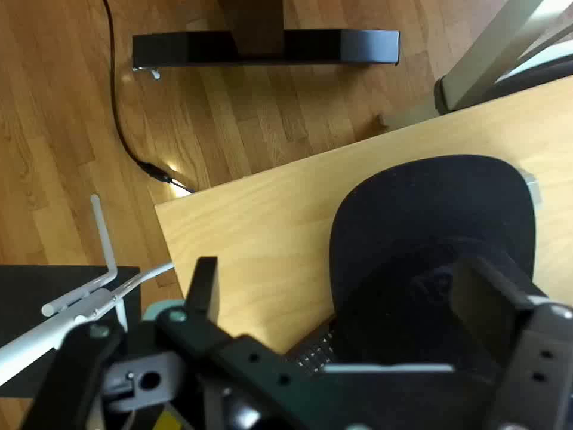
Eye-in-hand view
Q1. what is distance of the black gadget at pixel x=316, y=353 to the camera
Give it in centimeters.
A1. 42.0 cm.

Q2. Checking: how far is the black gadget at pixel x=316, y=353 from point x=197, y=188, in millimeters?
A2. 841 mm.

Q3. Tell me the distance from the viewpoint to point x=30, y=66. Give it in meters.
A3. 1.148 m.

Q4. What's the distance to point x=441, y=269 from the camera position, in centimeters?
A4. 34.0 cm.

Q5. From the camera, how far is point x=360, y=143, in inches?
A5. 16.5 in.

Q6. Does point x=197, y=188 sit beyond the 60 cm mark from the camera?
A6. Yes.

